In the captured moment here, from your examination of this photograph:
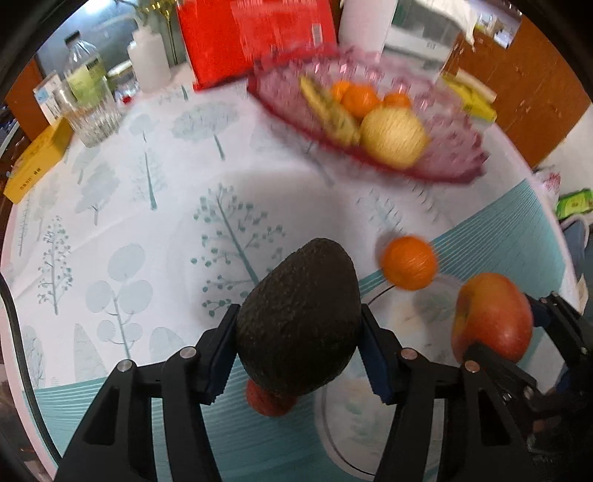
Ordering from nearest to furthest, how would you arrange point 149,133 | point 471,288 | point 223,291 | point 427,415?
point 427,415
point 471,288
point 223,291
point 149,133

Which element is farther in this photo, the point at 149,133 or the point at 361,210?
the point at 149,133

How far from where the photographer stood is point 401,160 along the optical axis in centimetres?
17.5

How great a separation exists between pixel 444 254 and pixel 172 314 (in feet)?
0.815

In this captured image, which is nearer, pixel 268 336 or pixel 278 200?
pixel 268 336

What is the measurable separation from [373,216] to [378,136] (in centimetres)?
7.2

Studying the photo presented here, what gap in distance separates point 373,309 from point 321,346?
3.86 inches

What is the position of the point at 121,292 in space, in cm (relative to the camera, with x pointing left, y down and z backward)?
(14.8, 3.5, -15.1)

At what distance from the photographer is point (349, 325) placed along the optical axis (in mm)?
91

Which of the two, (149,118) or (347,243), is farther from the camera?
(149,118)

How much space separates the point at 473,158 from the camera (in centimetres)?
16.2

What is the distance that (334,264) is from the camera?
10.2 cm

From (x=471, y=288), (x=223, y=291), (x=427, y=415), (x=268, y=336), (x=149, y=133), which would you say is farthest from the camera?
(x=149, y=133)

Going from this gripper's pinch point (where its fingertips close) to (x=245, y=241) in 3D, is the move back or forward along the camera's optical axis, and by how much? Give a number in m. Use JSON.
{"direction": "forward", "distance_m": 0.047}

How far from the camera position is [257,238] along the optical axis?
0.587ft

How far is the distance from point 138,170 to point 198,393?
238 mm

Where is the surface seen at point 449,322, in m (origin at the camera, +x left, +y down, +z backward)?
(-0.140, 0.064, -0.166)

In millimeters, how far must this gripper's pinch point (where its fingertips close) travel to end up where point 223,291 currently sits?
62

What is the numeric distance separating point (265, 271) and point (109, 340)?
152 millimetres

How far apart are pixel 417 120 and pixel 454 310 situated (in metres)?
0.177

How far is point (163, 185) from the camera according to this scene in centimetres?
19.1

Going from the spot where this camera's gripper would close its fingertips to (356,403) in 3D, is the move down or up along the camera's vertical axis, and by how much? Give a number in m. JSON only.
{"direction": "down", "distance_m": 0.079}

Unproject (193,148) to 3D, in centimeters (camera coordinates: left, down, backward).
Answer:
(11.0, -11.0, -21.1)

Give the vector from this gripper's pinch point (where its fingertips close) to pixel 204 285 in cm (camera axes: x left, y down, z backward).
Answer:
(6.8, -0.9, -3.1)

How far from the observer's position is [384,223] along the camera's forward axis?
195 millimetres

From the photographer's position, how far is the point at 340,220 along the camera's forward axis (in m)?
0.192

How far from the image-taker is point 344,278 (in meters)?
0.100
